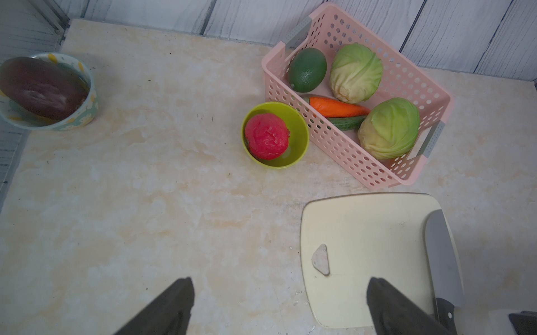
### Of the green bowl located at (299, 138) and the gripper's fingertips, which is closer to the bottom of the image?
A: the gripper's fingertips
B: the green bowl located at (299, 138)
A

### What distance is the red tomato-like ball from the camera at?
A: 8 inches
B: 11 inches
B

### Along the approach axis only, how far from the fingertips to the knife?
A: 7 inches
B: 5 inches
A

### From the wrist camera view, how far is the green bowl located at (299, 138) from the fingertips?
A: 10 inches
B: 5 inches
A

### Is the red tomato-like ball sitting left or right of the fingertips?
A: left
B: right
A

